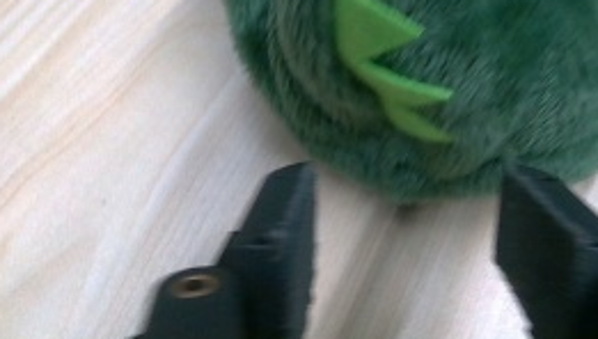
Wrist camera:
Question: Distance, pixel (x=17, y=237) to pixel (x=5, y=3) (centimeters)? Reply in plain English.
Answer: The 3D distance between pixel (x=17, y=237) and pixel (x=5, y=3) comes to 9.1 cm.

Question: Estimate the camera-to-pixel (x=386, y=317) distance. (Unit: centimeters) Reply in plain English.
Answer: The estimated depth of pixel (x=386, y=317) from the camera is 14.1 cm.

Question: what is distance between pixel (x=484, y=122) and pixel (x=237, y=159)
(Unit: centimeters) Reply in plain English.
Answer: Straight-line distance, pixel (x=484, y=122) to pixel (x=237, y=159): 8.0 cm.

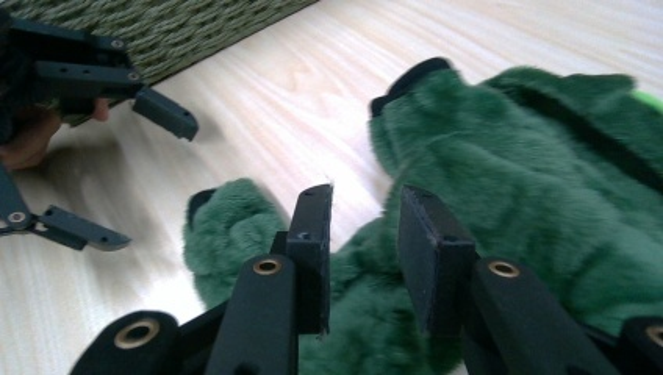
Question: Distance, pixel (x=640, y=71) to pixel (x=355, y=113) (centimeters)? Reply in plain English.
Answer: The 3D distance between pixel (x=640, y=71) and pixel (x=355, y=113) comes to 19.2 cm.

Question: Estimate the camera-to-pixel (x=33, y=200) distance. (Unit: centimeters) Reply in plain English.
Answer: The estimated depth of pixel (x=33, y=200) from the camera is 24.4 cm.

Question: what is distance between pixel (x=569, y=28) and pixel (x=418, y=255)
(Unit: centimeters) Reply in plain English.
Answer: Straight-line distance, pixel (x=569, y=28) to pixel (x=418, y=255): 27.5 cm.

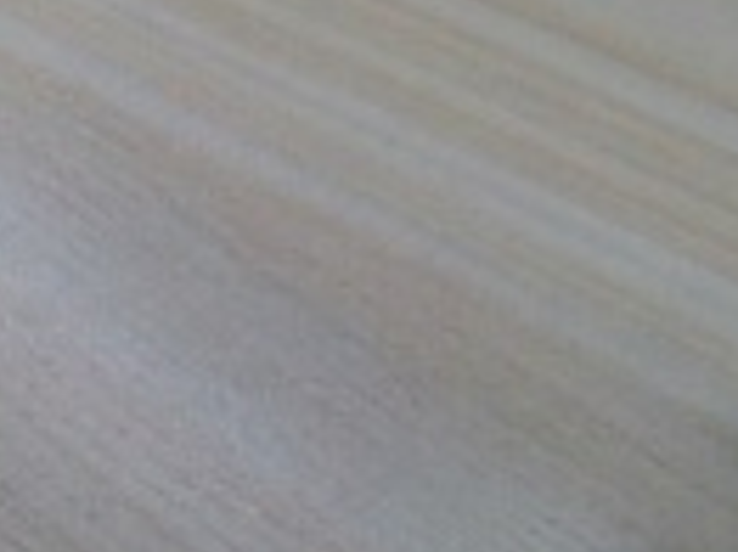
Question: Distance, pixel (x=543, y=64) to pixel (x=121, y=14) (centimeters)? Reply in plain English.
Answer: The 3D distance between pixel (x=543, y=64) and pixel (x=121, y=14) comes to 4.5 cm.

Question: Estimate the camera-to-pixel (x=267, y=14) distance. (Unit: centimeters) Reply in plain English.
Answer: The estimated depth of pixel (x=267, y=14) from the camera is 13.4 cm.

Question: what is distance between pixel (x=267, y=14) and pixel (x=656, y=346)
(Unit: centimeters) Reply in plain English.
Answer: Straight-line distance, pixel (x=267, y=14) to pixel (x=656, y=346): 5.2 cm.

